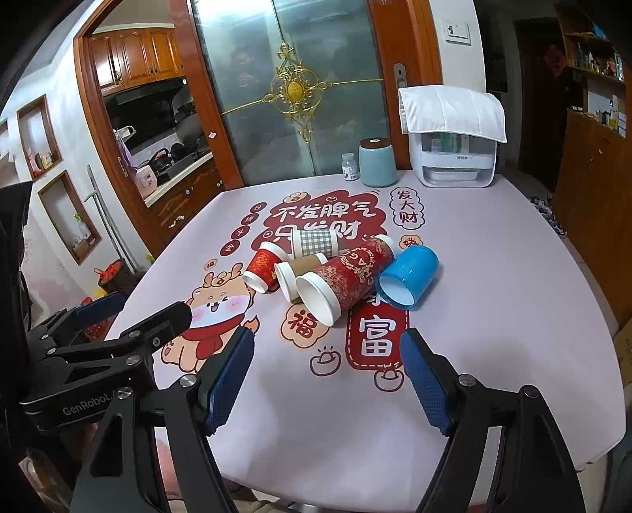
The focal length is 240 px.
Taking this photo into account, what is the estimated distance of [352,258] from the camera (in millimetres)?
364

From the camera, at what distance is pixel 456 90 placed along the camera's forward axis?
449mm

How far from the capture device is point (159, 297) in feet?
1.669

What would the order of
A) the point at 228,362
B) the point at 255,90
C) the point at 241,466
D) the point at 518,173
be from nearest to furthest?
the point at 228,362
the point at 241,466
the point at 255,90
the point at 518,173

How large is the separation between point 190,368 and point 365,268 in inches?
13.46

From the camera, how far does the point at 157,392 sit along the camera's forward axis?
0.236ft

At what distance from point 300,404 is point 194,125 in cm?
263.2

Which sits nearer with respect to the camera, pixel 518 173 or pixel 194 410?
pixel 194 410

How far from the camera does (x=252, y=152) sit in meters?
0.846

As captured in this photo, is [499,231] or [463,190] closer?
[499,231]

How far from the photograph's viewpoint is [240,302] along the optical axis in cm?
44.5

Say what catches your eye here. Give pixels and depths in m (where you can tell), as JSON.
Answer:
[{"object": "small bottle", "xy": [350, 166], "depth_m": 0.725}, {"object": "white appliance", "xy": [456, 158], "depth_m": 0.545}, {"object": "brown cup", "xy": [300, 270]}, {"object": "pale blue canister", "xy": [377, 162], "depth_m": 0.631}]

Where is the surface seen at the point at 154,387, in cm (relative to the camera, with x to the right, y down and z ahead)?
(-7.6, 5.1, 7.8)

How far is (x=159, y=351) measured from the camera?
385 mm

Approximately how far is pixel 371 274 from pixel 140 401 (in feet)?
1.108

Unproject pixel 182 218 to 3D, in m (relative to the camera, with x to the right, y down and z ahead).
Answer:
(-1.076, -0.391, 1.546)

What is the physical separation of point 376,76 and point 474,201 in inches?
20.13

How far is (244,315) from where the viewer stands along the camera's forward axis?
0.422m
